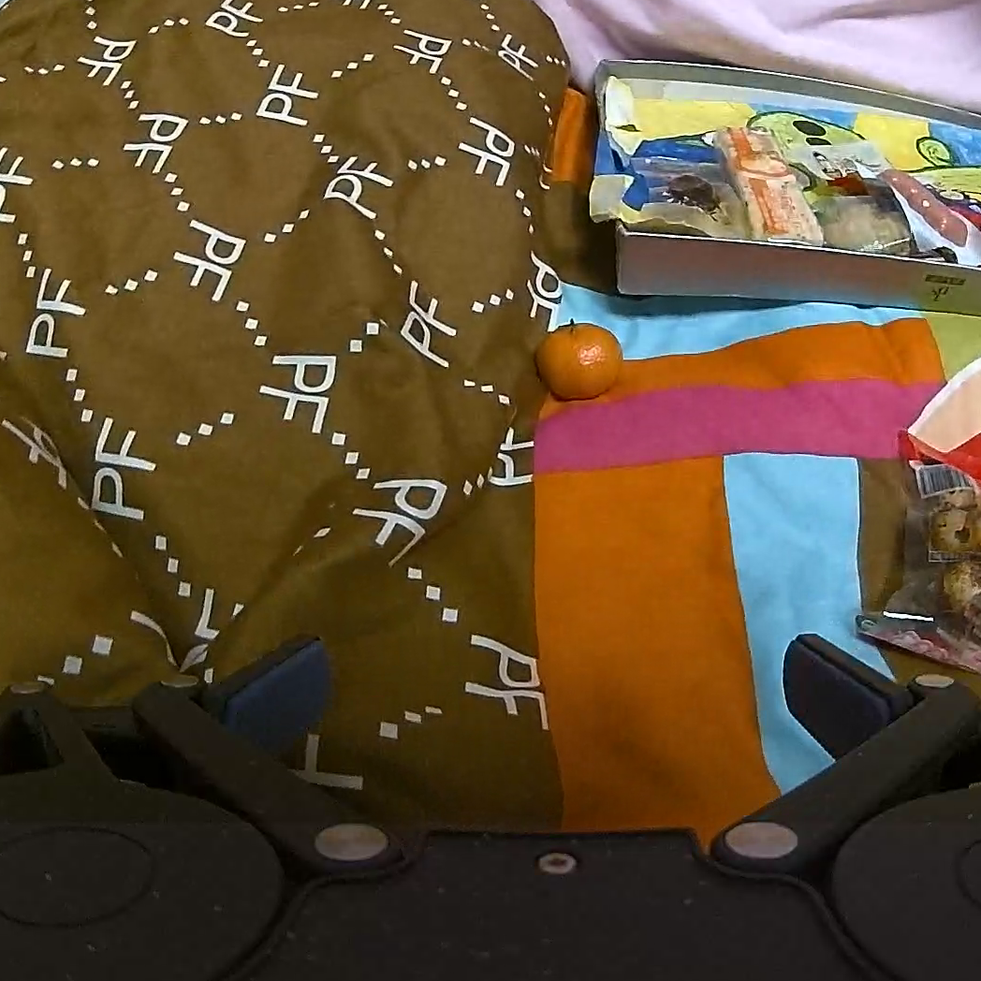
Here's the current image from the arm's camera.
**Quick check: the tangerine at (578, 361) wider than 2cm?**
Yes.

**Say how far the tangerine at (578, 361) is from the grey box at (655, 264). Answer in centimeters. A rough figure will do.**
6cm.

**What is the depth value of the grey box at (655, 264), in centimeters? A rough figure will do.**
32cm.

